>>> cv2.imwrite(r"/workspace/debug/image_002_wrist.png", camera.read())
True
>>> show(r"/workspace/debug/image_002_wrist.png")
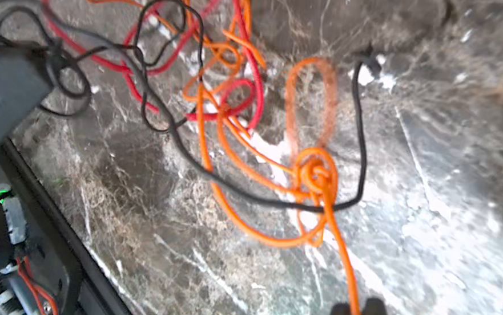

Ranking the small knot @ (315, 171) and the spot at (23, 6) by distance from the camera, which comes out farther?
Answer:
The spot at (23, 6).
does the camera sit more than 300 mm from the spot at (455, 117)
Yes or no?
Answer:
No.
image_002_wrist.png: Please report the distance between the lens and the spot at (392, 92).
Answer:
138 mm.
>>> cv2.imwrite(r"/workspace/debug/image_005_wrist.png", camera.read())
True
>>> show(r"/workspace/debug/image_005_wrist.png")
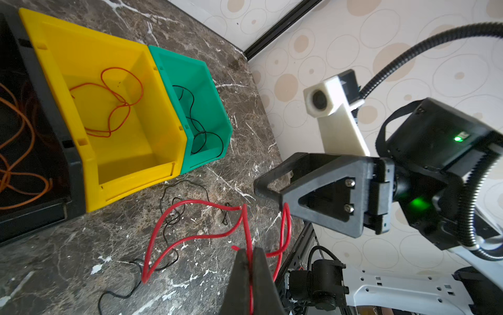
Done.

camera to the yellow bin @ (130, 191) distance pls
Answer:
220 mm.
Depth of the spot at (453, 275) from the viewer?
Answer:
336 mm.
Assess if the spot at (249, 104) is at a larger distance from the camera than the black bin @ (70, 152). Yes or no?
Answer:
Yes.
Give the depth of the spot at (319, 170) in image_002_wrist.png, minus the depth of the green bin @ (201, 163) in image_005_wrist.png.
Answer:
-154 mm.
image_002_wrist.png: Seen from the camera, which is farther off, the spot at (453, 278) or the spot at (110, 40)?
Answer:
The spot at (110, 40).
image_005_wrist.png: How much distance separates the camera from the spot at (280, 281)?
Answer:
450 mm.
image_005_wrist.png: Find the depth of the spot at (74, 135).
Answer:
159 mm.
